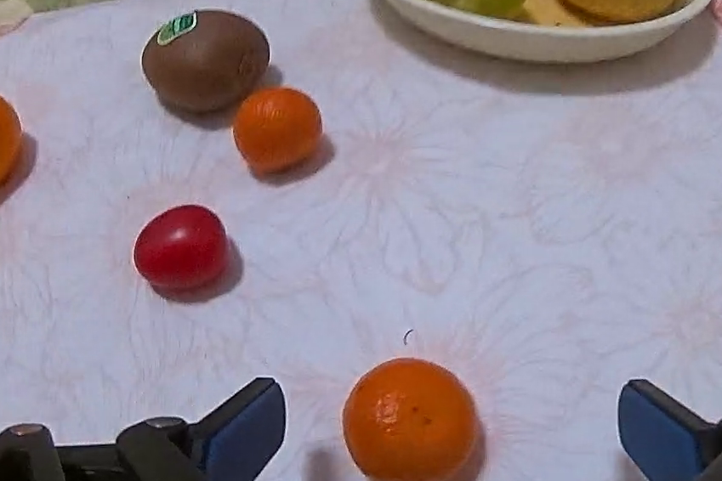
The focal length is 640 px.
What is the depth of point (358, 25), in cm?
31.6
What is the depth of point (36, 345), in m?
0.200
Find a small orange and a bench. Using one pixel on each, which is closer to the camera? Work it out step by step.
Small orange: at (412, 423), depth ≈ 16.0 cm
Bench: at (525, 192), depth ≈ 24.6 cm
Compare the depths: 16.0 < 24.6
Closer: small orange
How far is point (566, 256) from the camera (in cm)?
22.8
